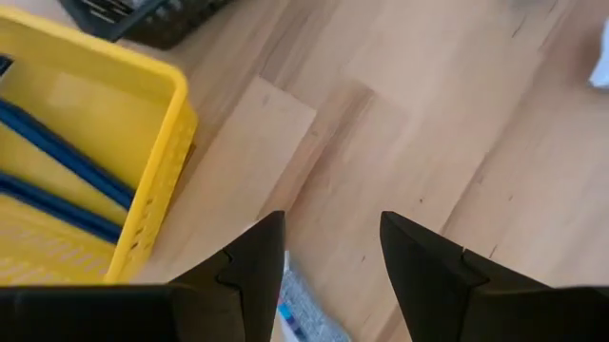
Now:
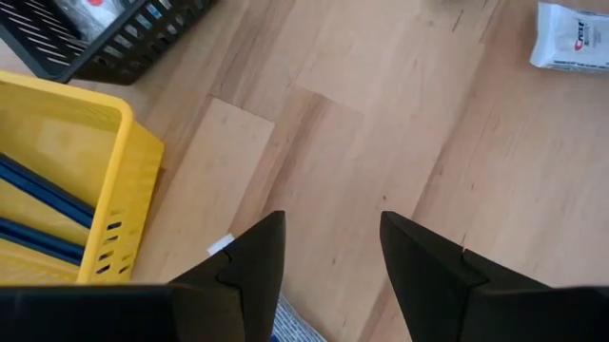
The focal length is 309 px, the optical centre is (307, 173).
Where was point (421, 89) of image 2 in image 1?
[472, 94]
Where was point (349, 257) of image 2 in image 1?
[379, 256]
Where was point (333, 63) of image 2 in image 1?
[386, 54]
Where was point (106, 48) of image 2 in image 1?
[158, 9]
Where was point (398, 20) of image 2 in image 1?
[458, 17]
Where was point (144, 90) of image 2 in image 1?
[181, 57]
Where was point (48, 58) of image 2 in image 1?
[90, 10]
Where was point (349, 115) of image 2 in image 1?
[396, 111]
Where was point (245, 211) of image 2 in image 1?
[278, 198]
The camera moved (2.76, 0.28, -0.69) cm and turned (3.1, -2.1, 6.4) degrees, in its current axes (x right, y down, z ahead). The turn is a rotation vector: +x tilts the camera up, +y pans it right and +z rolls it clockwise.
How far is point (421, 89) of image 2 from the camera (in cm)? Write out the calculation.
Same point in image 1: (472, 94)
Lens distortion: small
Without the rotation = (472, 94) rotated by (-3.1, 2.1, -6.4) degrees = (475, 92)
Parallax in x = 475 - 421 = 54 px
Pixels from centre = 475 - 307 = 168 px
Depth = (focal length · move right - pixels from centre · move ahead) / parallax = (309 · 2.76 - 168 · (-0.69)) / 54 = (852.84 - (-115.92)) / 54 = 968.76 / 54 = 17.9 cm
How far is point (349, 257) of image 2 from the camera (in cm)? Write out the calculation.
Same point in image 1: (379, 256)
Lens distortion: small
Without the rotation = (379, 256) rotated by (-3.1, 2.1, -6.4) degrees = (402, 266)
Parallax in x = 402 - 349 = 53 px
Pixels from centre = 402 - 307 = 95 px
Depth = (focal length · move right - pixels from centre · move ahead) / parallax = (309 · 2.76 - 95 · (-0.69)) / 53 = (852.84 - (-65.55)) / 53 = 918.39 / 53 = 17.3 cm
